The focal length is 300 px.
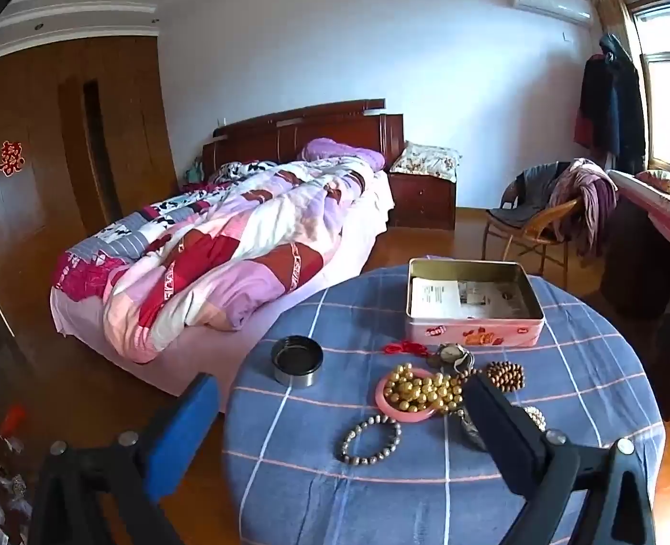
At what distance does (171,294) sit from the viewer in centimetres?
77.4

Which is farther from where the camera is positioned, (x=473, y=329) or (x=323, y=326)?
(x=323, y=326)

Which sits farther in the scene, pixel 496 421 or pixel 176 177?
pixel 176 177

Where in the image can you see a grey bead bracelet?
[369,439]

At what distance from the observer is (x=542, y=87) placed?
164.3 centimetres

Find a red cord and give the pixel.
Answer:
(404,347)

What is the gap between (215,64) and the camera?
7.840 feet

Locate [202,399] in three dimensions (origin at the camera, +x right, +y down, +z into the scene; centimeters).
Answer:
(-4.7, 4.4, 8.9)

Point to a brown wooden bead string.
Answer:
(506, 375)

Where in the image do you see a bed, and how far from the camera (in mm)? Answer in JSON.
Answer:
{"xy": [233, 246], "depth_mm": 926}

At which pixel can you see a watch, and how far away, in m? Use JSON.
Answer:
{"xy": [452, 352], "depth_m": 0.333}

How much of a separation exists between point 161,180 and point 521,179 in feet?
11.57

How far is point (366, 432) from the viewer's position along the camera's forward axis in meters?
0.27

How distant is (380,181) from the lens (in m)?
1.99

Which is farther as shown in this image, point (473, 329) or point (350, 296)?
point (350, 296)

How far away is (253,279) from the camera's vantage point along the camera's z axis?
0.70 meters

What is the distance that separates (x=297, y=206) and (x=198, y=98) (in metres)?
2.73

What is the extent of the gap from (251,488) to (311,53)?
2939 mm

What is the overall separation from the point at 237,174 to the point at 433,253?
5.443 feet

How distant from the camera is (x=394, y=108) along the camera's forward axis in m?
2.19

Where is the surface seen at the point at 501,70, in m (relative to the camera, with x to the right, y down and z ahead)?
(1.367, -1.723, 1.719)

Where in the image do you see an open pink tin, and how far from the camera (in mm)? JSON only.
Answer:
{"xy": [473, 303], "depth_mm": 430}

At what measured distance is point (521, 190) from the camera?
4.447 feet
